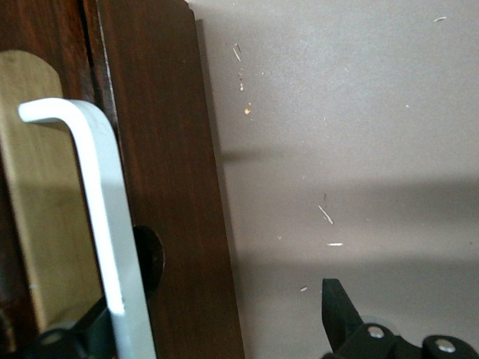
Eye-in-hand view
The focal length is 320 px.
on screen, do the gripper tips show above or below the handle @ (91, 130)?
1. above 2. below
2.
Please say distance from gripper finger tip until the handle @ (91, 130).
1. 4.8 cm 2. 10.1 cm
2.
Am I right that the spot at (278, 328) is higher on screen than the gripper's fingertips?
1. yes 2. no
2.
